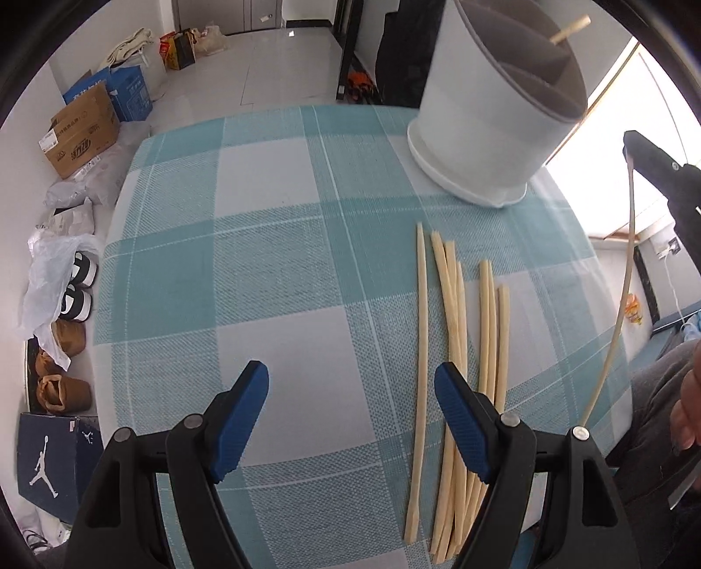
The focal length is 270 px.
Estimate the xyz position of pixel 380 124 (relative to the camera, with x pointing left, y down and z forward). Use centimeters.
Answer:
(-2.7, -15.7, 20.6)

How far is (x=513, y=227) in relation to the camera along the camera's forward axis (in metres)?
0.185

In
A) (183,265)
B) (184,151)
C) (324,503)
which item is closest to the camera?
(324,503)

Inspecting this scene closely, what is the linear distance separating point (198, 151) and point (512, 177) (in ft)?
0.775

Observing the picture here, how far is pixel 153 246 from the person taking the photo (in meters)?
0.136

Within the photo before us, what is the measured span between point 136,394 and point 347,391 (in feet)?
0.388

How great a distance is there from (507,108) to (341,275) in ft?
0.449

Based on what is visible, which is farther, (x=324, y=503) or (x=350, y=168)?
(x=350, y=168)

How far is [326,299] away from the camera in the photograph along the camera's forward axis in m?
0.144

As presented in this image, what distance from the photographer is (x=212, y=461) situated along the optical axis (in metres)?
0.064

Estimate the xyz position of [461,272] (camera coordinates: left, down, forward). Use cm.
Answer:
(-7.0, -1.6, 16.0)

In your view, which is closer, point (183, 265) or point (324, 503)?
point (324, 503)

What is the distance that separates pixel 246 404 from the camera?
0.098 m

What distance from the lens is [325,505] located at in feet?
0.348

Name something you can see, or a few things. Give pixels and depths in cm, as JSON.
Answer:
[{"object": "loose chopsticks", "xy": [455, 349], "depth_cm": 13.9}, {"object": "white holder", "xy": [486, 126], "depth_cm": 11.9}, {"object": "bench", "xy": [271, 245], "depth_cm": 14.9}]

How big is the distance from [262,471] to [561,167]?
560mm

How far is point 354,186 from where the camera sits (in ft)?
0.570

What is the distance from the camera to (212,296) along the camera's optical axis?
0.134 metres
